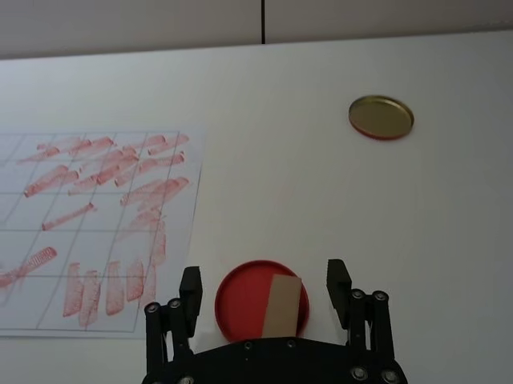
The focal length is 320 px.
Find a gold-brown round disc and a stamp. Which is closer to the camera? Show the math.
Gold-brown round disc: pixel (381, 118), depth: about 33.4 cm
Stamp: pixel (282, 306), depth: about 18.3 cm
Comparison: 18.3 < 33.4
Closer: stamp
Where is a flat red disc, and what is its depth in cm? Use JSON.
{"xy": [241, 300], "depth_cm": 22.3}
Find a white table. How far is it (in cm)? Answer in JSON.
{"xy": [264, 96], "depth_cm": 36.0}
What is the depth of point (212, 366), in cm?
10.4
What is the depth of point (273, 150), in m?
0.31
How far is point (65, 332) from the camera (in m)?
0.21
